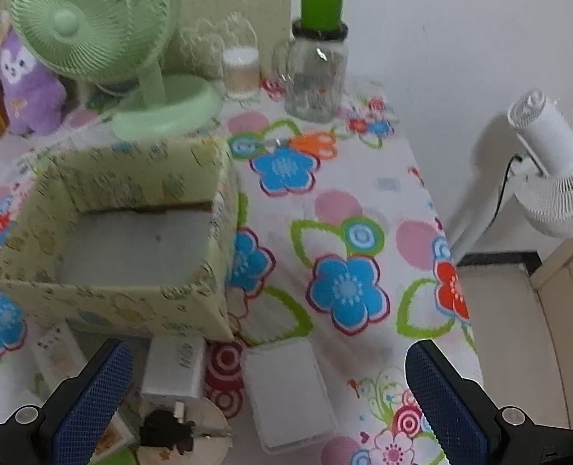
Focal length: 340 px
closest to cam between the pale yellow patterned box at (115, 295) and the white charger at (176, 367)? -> pale yellow patterned box
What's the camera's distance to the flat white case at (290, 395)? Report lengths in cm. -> 23.8
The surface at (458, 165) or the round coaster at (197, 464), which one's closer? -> round coaster at (197, 464)
